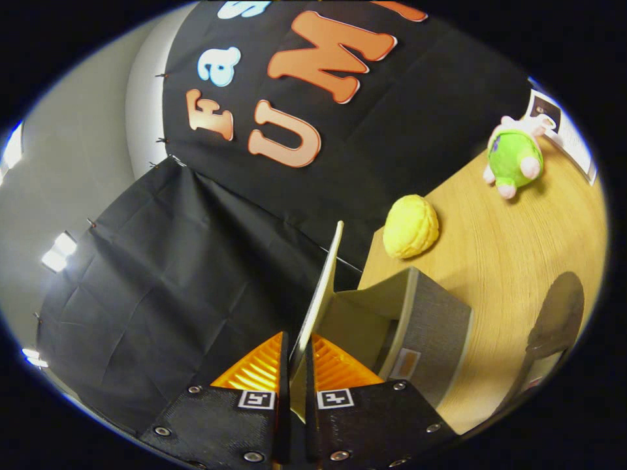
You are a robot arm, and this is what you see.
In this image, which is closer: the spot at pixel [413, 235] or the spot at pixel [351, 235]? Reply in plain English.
Weighing the spot at pixel [413, 235] against the spot at pixel [351, 235] for camera distance, the nearer is the spot at pixel [413, 235].
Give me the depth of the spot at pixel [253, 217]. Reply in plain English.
Measured from the camera, the spot at pixel [253, 217] is 1064 mm away.
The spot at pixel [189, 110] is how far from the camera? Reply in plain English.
Relative to the camera, the spot at pixel [189, 110] sits at a depth of 773 mm.
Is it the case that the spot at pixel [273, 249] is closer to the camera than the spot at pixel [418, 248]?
no
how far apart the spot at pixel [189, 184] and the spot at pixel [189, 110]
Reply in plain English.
Straight-line distance, the spot at pixel [189, 184] to the spot at pixel [189, 110]: 514 mm.
